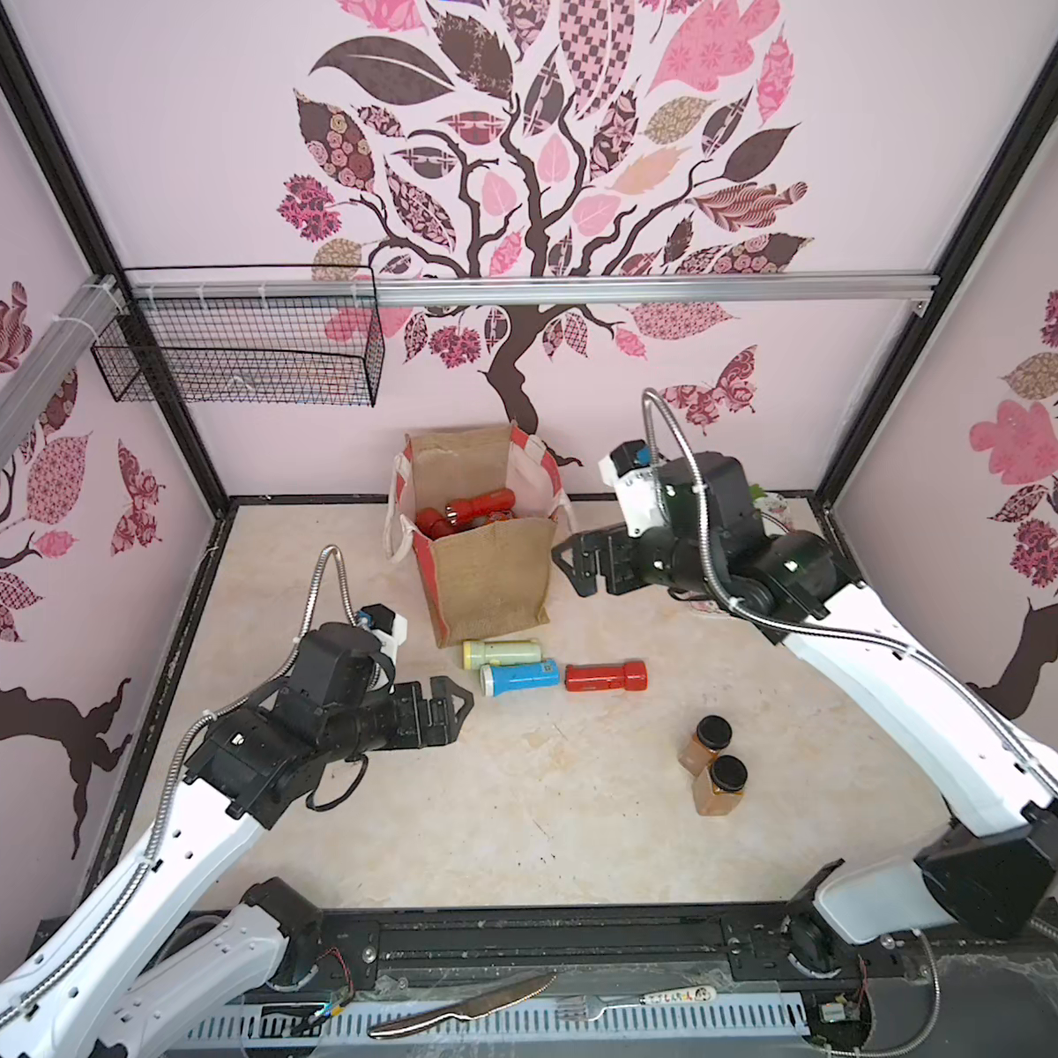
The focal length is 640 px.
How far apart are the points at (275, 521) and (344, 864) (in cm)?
64.9
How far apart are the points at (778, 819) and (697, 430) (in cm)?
67.4
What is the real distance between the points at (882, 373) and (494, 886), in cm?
100.4
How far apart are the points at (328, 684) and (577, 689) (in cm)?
53.6
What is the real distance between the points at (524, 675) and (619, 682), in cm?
14.2
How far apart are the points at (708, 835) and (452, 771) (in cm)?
35.2
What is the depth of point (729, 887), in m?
0.807
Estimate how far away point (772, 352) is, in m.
1.078
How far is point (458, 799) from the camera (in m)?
0.875
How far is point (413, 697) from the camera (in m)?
0.626
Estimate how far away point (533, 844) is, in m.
0.841
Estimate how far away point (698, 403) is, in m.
1.151
